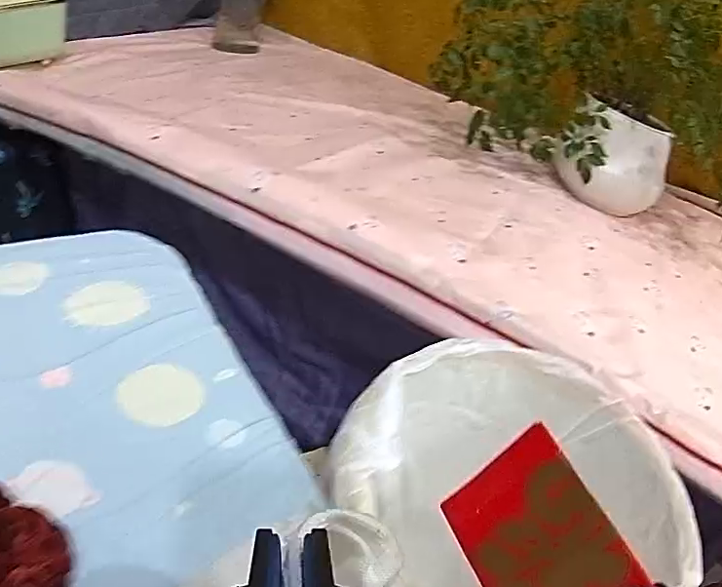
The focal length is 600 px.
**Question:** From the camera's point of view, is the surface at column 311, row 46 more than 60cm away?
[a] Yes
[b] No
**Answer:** a

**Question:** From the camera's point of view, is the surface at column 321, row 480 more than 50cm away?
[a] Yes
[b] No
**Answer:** b

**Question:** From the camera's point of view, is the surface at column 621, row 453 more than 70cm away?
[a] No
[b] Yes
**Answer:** a

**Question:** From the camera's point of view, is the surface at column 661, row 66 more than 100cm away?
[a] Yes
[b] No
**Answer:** b

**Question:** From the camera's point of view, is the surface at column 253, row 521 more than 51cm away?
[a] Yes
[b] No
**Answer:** b

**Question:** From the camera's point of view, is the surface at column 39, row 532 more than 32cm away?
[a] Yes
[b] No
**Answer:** b

